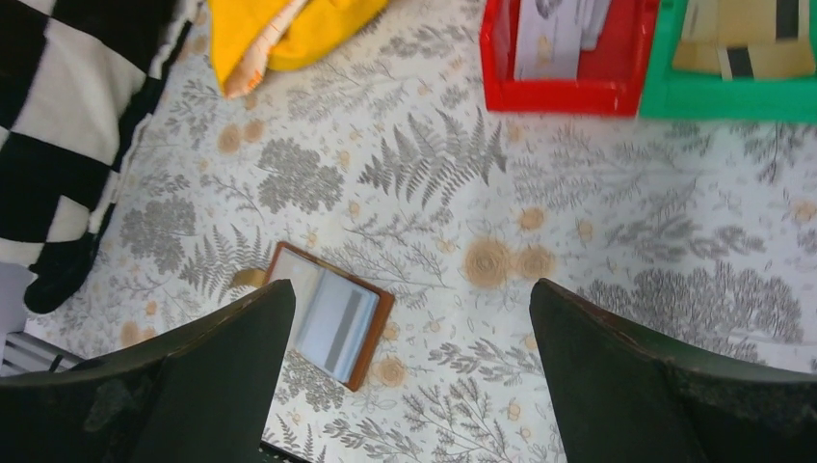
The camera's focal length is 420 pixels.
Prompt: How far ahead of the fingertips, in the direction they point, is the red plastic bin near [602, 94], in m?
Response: 0.203 m in the pointing direction.

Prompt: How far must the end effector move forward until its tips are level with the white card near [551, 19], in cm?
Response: That'd be 29.5 cm.

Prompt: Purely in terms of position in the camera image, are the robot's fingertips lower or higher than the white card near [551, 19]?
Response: In the camera image, the robot's fingertips appear lower than the white card near [551, 19].

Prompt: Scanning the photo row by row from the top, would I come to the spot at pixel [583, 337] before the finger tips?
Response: Nope.

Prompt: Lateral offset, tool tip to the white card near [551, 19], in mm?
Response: Should be 122 mm to the right.

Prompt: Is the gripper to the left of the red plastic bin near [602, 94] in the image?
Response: yep

